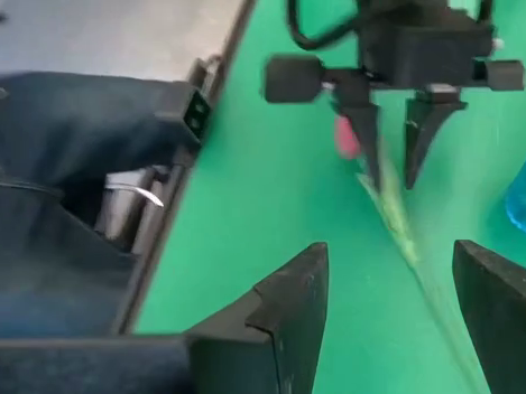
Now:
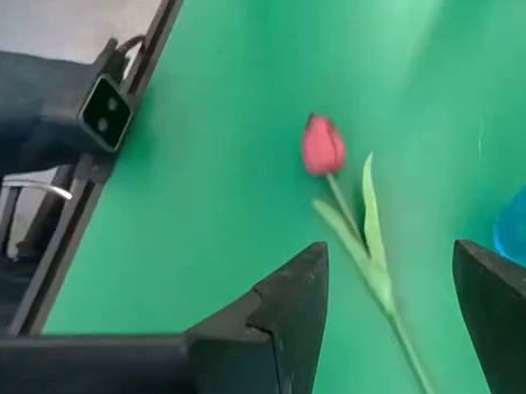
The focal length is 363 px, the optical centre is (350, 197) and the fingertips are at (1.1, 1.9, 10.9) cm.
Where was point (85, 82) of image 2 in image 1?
[184, 93]
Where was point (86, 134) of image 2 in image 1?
[184, 130]
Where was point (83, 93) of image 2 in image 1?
[184, 100]
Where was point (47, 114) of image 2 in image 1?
[159, 116]
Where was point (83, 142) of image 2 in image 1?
[181, 137]
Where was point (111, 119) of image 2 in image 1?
[199, 119]
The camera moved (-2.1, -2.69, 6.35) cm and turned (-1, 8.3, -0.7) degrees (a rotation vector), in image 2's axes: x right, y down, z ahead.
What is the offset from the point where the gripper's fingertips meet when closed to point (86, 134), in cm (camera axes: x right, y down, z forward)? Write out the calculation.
In image 1: (184, 130)
Lens distortion: small
With the camera's turn undone = (184, 130) rotated by (1, -8.3, 0.7) degrees = (116, 115)
Parallax in x = 116 - 86 = 30 px
Pixels from centre = 116 - 350 = -234 px
Depth = (focal length * move right - pixels from centre * move ahead) / parallax = (363 * (-2.1) - (-234) * 6.35) / 30 = (-762.3 - (-1485.9)) / 30 = 723.6 / 30 = 24.1 cm
Right of the camera ~ -17.8 cm
Down from the camera ~ -4.3 cm
Offset = (right, down, depth) - fingertips = (-17.8, -4.3, 24.1) - (1.1, 1.9, 10.9) = (-18.9, -6.2, 13.2) cm
Between the fingers? no
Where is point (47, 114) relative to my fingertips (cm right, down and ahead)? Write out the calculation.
In image 1: (159, 116)
Lens distortion: small
With the camera's turn undone = (159, 116) rotated by (1, -8.3, 0.7) degrees = (86, 98)
Parallax in x = 86 - 47 = 39 px
Pixels from centre = 86 - 350 = -264 px
Depth = (focal length * move right - pixels from centre * move ahead) / parallax = (363 * (-2.1) - (-264) * 6.35) / 39 = (-762.3 - (-1676.4)) / 39 = 914.1 / 39 = 23.4 cm
Right of the camera ~ -19.8 cm
Down from the camera ~ -5.4 cm
Offset = (right, down, depth) - fingertips = (-19.8, -5.4, 23.4) - (1.1, 1.9, 10.9) = (-20.9, -7.3, 12.5) cm
Between the fingers? no
